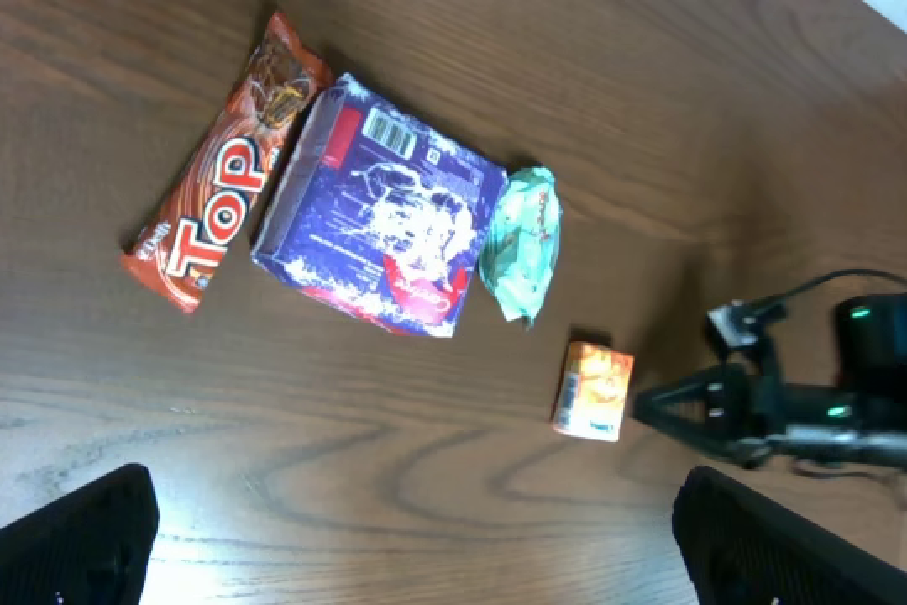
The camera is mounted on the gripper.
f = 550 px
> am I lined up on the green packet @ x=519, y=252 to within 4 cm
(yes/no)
no
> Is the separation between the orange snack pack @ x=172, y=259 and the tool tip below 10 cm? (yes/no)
no
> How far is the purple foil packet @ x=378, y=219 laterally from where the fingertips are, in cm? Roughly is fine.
2 cm left
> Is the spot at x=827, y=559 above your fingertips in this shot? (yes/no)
no
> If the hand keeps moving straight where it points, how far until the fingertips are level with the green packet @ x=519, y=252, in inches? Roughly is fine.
11 in
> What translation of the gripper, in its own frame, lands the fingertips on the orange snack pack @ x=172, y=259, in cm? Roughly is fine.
13 cm left / 4 cm down / 21 cm forward
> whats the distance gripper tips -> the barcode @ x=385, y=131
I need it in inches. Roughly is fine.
10 in
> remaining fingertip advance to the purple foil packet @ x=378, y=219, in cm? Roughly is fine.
24 cm
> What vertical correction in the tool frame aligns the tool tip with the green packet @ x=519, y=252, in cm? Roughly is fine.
6 cm down
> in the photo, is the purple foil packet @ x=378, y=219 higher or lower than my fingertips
higher
